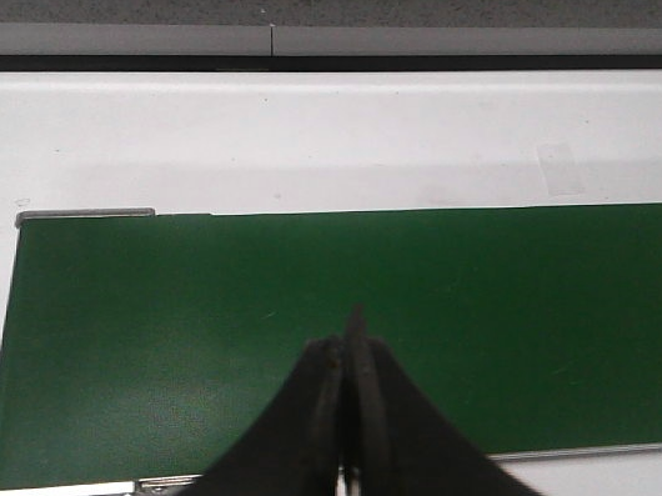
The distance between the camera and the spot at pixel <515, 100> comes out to fifty-one centimetres.
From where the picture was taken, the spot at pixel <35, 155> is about forty-five centimetres away.
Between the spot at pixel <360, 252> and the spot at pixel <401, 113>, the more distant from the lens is the spot at pixel <401, 113>.
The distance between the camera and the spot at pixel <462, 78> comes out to fifty-two centimetres.
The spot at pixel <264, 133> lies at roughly forty-eight centimetres from the camera.
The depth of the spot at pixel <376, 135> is forty-nine centimetres.
